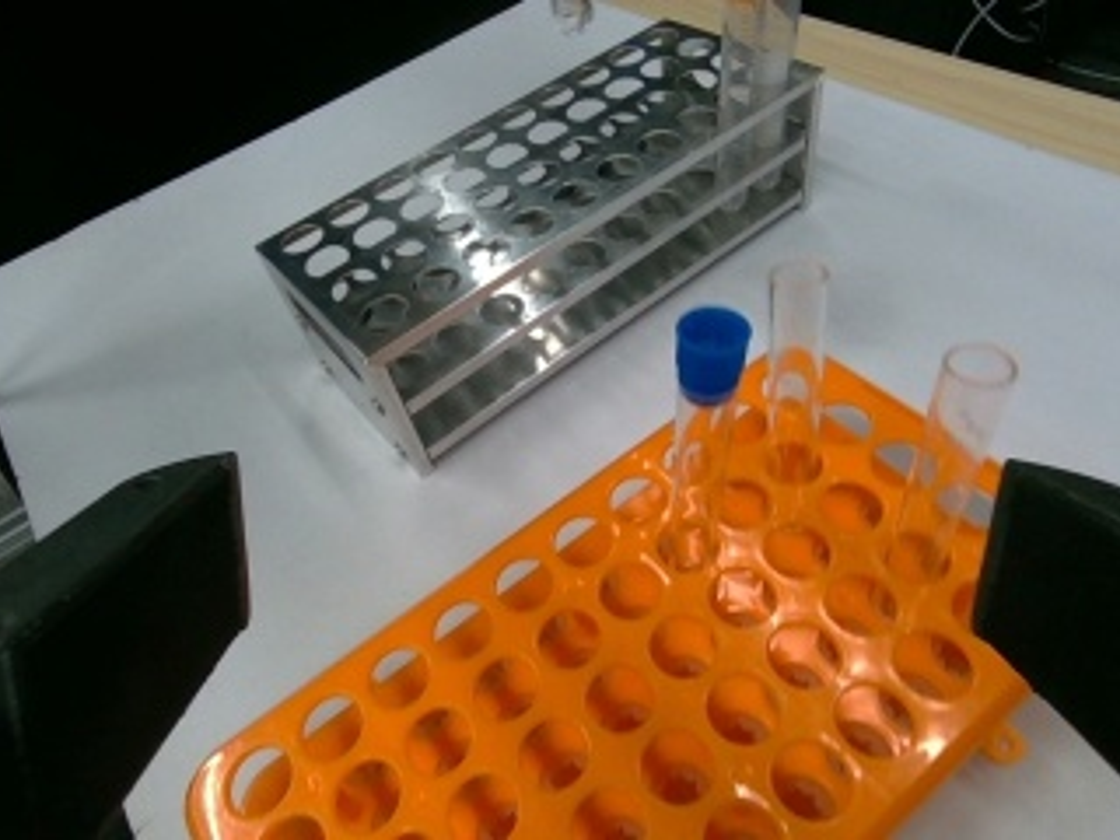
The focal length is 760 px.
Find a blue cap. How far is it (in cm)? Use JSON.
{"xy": [715, 330], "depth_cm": 16.9}
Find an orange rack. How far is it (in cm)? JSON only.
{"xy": [600, 694], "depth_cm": 20.6}
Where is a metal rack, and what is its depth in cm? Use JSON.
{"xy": [456, 278], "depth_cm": 29.1}
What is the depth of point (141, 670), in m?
0.07
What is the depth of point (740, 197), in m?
0.36
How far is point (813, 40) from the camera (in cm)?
54.2
